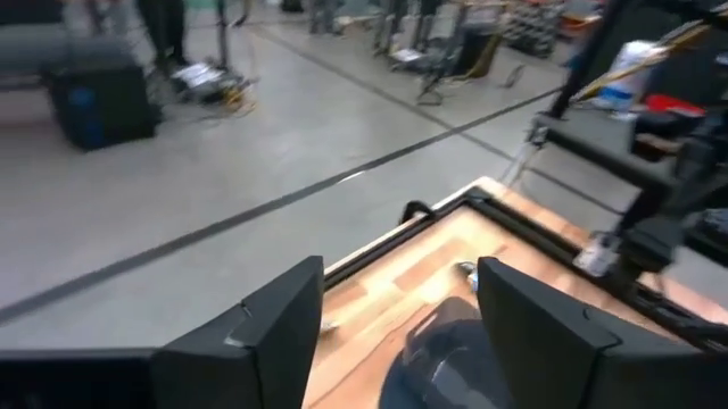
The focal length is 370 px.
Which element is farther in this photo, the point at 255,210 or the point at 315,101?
the point at 315,101

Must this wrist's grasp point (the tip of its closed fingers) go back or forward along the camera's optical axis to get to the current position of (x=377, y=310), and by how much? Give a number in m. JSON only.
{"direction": "forward", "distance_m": 0.498}

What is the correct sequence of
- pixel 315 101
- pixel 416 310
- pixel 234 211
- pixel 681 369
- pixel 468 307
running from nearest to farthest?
1. pixel 681 369
2. pixel 468 307
3. pixel 416 310
4. pixel 234 211
5. pixel 315 101

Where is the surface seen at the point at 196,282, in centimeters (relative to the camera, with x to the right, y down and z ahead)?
(-76.5, 33.1, 164.2)

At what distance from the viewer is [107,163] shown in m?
2.249

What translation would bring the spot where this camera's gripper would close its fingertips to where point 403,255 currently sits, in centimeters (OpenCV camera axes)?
(5.9, 7.1, 60.3)

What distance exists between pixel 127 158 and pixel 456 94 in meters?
2.913

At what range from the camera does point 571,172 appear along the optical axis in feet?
8.356

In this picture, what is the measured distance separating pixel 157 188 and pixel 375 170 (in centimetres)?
133.1

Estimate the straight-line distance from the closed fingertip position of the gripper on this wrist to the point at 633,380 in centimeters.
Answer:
6.4

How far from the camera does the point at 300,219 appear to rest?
203.3 centimetres

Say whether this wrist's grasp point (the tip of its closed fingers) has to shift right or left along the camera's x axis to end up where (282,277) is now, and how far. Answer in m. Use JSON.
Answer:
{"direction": "left", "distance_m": 0.031}

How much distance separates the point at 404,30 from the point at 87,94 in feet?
11.022

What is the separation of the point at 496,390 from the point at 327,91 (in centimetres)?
326.3

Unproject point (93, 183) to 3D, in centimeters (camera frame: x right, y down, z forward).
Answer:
(-157.0, -14.3, 209.6)

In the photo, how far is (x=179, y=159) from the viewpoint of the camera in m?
2.364

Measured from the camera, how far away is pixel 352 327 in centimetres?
57.8

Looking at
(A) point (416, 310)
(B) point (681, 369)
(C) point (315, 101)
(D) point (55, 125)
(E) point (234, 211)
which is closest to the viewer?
(B) point (681, 369)

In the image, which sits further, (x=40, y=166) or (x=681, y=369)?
(x=40, y=166)

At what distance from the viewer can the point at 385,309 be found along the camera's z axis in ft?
2.007

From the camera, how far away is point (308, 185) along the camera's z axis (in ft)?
7.506

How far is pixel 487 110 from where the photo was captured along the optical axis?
3.481 meters

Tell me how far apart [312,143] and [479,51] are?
2.484m

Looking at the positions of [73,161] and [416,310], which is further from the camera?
[73,161]

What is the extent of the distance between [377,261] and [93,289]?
1496 mm

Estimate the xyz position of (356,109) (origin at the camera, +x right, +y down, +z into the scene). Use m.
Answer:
(-0.092, -0.856, 3.193)

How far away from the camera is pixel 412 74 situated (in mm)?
4040
